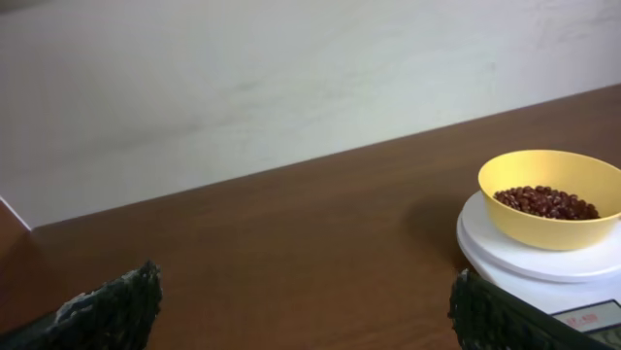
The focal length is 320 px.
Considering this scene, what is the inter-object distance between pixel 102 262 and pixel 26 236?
10.94 inches

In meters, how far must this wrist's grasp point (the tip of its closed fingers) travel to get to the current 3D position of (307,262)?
0.31

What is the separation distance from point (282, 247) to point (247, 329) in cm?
12.2

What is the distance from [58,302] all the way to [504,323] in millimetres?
556

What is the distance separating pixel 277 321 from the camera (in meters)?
0.33

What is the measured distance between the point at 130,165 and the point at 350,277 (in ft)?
1.59

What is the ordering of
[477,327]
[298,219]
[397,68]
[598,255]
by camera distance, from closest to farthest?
1. [477,327]
2. [598,255]
3. [298,219]
4. [397,68]

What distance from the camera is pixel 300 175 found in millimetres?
593

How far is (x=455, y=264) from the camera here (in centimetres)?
34.4

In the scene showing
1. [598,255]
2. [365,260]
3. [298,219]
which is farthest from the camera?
[298,219]

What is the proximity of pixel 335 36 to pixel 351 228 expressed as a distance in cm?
32.5

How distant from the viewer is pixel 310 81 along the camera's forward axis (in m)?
0.56

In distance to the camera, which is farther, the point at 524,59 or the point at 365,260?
the point at 524,59

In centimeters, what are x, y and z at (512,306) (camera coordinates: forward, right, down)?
(7.3, 4.7, 3.0)

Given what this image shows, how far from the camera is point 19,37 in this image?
0.49m

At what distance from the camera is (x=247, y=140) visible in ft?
1.99

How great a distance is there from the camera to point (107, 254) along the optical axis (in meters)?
0.51

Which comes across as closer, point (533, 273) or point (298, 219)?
point (533, 273)

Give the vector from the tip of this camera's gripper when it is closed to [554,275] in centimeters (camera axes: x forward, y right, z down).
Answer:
(17.3, 21.1, 5.2)

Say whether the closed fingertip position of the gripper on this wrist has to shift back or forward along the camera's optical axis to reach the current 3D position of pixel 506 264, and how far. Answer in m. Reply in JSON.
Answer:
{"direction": "forward", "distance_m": 0.196}

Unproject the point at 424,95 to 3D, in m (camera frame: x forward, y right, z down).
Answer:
(0.599, 0.216, -0.152)

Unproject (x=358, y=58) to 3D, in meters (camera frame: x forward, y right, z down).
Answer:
(0.555, 0.083, -0.206)

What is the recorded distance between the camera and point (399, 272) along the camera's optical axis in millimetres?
351

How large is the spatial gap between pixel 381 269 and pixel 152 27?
499 mm

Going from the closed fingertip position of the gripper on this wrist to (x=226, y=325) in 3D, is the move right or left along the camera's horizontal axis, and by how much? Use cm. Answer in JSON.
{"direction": "left", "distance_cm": 9.2}

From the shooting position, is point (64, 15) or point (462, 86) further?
point (462, 86)

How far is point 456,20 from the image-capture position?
540 mm
